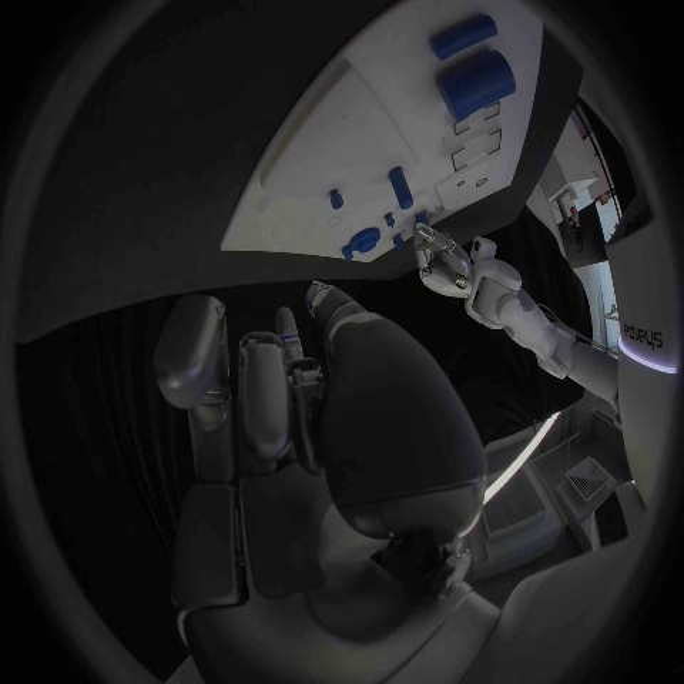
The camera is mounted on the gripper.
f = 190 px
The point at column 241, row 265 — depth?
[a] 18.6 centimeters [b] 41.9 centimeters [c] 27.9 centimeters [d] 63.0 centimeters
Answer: c
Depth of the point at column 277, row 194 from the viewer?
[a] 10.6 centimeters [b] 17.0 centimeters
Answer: b
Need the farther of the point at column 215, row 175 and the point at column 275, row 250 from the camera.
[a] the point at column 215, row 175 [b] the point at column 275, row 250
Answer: b
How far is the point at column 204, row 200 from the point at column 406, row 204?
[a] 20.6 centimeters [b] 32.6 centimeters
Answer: a
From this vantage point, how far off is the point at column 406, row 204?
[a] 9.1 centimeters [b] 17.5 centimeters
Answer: b
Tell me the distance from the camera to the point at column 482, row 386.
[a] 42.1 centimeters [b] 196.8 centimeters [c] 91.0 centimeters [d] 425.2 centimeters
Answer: c
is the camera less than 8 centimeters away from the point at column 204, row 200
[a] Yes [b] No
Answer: b
